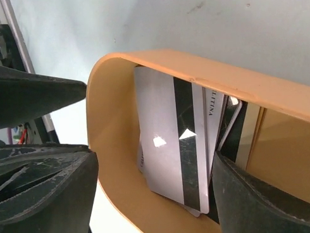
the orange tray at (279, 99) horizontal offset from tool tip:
1.6 inches right
